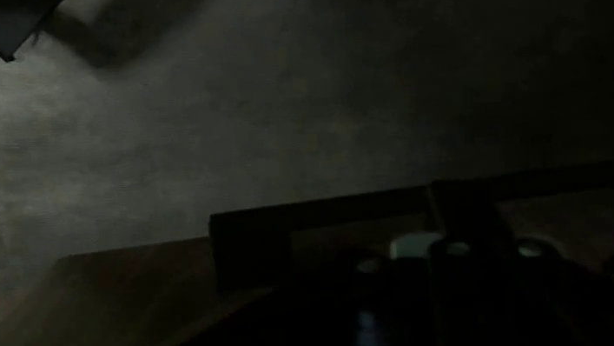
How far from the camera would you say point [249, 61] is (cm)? 104.9
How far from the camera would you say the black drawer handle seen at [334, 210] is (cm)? 29.0
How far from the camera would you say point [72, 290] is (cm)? 32.6
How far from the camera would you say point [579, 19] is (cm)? 105.0
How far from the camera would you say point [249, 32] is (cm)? 103.7
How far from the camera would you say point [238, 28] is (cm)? 103.5
